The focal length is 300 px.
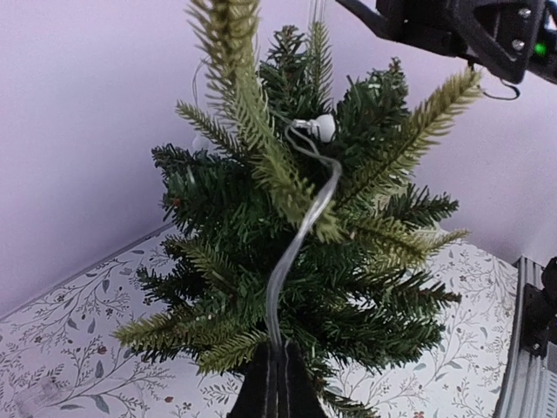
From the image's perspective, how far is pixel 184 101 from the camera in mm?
543

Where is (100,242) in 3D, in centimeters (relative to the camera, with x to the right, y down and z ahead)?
(-34.5, 7.4, 51.3)

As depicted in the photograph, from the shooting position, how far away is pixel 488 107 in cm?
53.9

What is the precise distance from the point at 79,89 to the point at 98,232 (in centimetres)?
27.2

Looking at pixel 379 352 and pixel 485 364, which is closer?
pixel 379 352

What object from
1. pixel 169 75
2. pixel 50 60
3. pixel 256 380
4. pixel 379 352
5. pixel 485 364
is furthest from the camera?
pixel 169 75

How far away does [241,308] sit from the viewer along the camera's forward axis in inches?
6.20

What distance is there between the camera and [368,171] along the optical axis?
145 mm

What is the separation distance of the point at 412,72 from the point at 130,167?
67.0cm

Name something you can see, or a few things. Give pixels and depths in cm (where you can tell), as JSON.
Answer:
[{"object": "small white bulb", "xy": [323, 127], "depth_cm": 14.7}, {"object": "thin clear cord", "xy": [300, 231]}]

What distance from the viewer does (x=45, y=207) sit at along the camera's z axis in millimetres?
397

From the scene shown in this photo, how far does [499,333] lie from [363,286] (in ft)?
1.484

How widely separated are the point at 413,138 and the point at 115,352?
46.3 centimetres

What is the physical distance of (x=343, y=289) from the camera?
21.0 centimetres

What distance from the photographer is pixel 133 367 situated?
0.350 m

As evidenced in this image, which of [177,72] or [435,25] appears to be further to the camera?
[177,72]

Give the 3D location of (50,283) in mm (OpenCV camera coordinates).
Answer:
(-432, 151, 444)

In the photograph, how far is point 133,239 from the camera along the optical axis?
577mm
